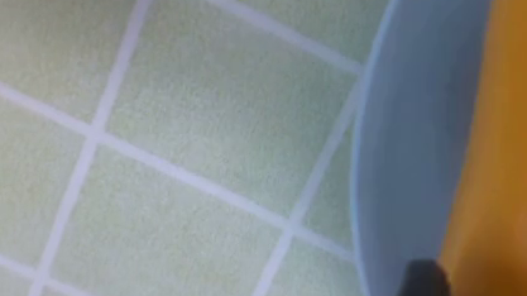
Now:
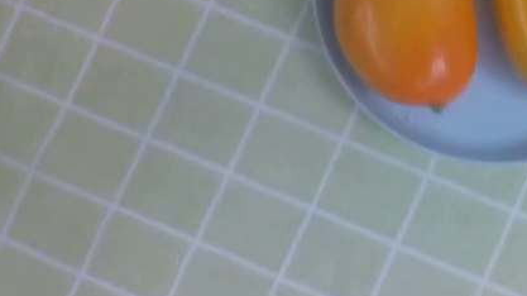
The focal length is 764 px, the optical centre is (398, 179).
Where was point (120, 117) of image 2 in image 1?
out of view
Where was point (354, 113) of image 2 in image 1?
out of view
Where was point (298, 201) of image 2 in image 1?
out of view
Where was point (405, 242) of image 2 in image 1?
out of view
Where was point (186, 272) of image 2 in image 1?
out of view
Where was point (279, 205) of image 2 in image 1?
out of view
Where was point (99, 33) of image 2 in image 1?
out of view
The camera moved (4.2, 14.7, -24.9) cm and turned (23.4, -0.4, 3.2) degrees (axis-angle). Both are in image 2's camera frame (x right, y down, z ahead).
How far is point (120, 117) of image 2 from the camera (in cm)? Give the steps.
Same point in image 1: out of view, so can't triangulate
Depth by eye ≈ 42.1 cm
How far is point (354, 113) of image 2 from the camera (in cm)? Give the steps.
Same point in image 1: out of view, so can't triangulate
Depth by eye ≈ 41.2 cm
